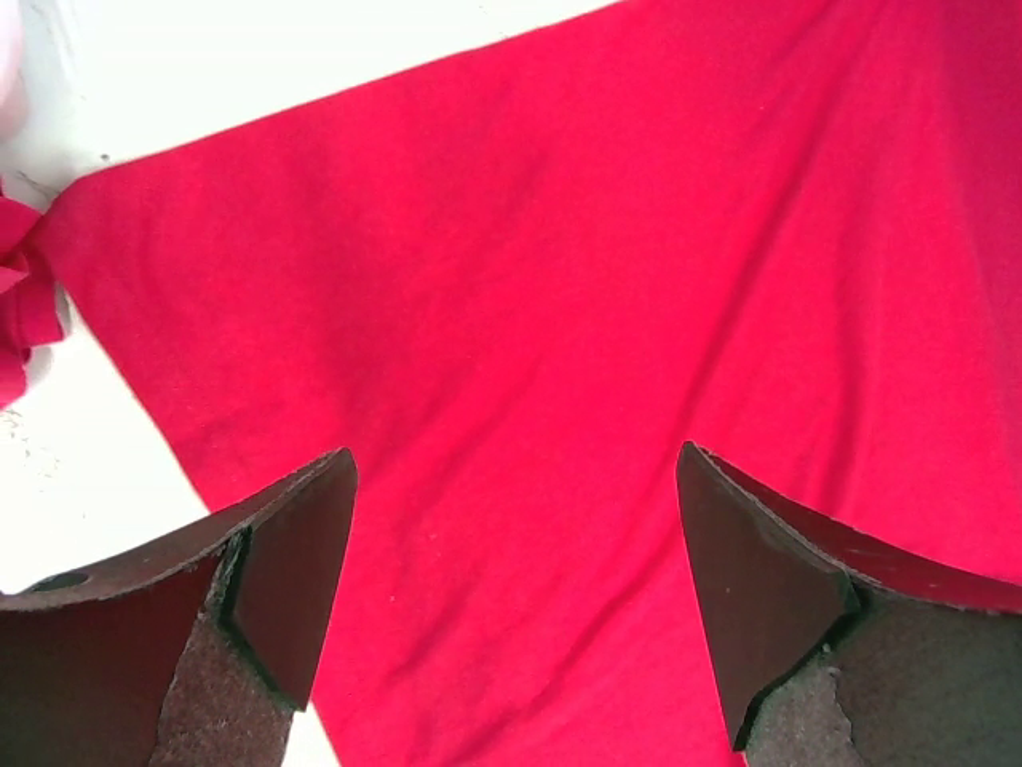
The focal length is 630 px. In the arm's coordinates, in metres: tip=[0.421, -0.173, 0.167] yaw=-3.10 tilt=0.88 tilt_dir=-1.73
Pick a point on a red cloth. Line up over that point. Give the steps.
Red cloth: at (530, 262)
Spot straight below the gripper: (441, 419)
Gap right in the image ≈ 0.043 m
Gap up in the image ≈ 0.074 m
Image right, in the arm's axes = (cos(yaw), sin(yaw)) = (cos(-3.10), sin(-3.10)) = (-0.999, -0.042)
Image up, in the arm's axes = (-sin(yaw), cos(yaw)) = (0.042, -0.999)
Move = gap right · image right + gap up · image up = 0.043 · (-0.999, -0.042) + 0.074 · (0.042, -0.999) = (-0.040, -0.076) m
New position = tip + move = (0.421, -0.173) + (-0.040, -0.076) = (0.381, -0.249) m
Length of the move = √((-0.040)² + (-0.076)²) = 0.086 m
Lined up before the move (within 0.02 m)? 0.086 ≥ 0.02, so no
